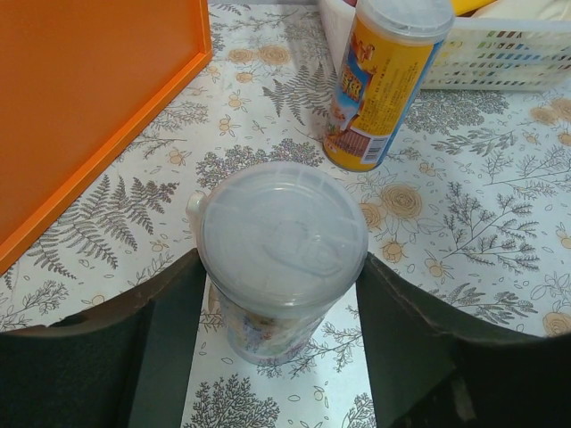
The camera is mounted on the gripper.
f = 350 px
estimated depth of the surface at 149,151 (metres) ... 0.323
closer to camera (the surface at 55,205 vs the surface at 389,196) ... surface at 55,205
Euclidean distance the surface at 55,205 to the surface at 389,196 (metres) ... 0.283
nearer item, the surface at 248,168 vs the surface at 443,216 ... surface at 248,168
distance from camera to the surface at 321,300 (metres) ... 0.120
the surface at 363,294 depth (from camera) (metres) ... 0.133
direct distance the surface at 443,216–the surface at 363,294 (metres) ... 0.219
